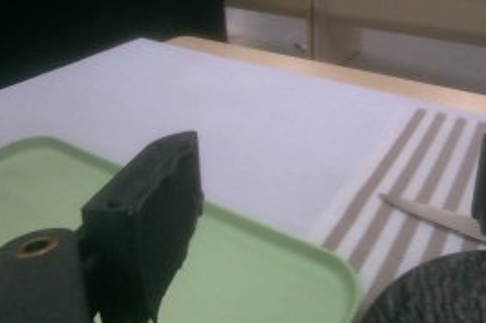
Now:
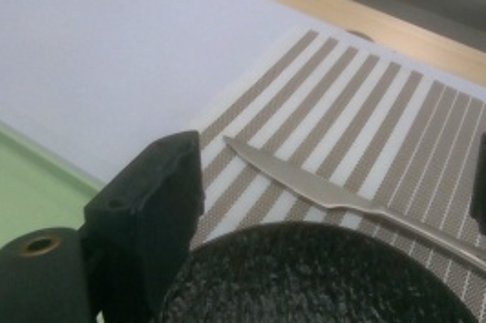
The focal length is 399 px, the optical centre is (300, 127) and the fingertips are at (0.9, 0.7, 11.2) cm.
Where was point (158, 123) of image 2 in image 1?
[317, 188]
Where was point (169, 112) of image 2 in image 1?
[323, 179]
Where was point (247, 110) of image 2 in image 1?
[390, 172]
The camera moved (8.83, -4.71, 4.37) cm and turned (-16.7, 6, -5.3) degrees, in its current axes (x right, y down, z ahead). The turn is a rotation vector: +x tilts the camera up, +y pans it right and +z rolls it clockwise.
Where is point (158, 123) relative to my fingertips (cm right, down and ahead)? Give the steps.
In image 1: (317, 188)
Lens distortion: small
With the camera's turn undone = (317, 188) rotated by (16.7, -6, 5.3) degrees = (275, 70)
Shift in x = 275 - 158 = 117 px
Pixels from centre = 275 - 300 = -25 px
Depth = (focal length * move right - pixels from centre * move ahead) / shift = (399 * 8.83 - (-25) * 4.37) / 117 = (3523.17 - (-109.25)) / 117 = 3632.42 / 117 = 31.0 cm
Right of the camera = (x - centre x) * depth / focal length = (158 - 300) * 31.0 / 399 = -11.0 cm
Down from the camera = (y - centre y) * depth / focal length = (123 - 127) * 31.0 / 399 = -0.3 cm
From the fingertips = (right, down, depth) - fingertips = (-11.0, -0.3, 31.0) - (0.9, 0.7, 11.2) = (-11.9, -1.0, 19.8) cm
Between the fingers? no
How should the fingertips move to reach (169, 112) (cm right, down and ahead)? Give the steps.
In image 1: (323, 179)
Lens distortion: small
With the camera's turn undone = (323, 179) rotated by (16.7, -6, 5.3) degrees = (281, 62)
Shift in x = 281 - 169 = 112 px
Pixels from centre = 281 - 300 = -19 px
Depth = (focal length * move right - pixels from centre * move ahead) / shift = (399 * 8.83 - (-19) * 4.37) / 112 = (3523.17 - (-83.03)) / 112 = 3606.2 / 112 = 32.2 cm
Right of the camera ≈ -10.7 cm
Down from the camera ≈ -1.2 cm
From the fingertips = (right, down, depth) - fingertips = (-10.7, -1.2, 32.2) - (0.9, 0.7, 11.2) = (-11.6, -1.9, 21.0) cm
Between the fingers? no
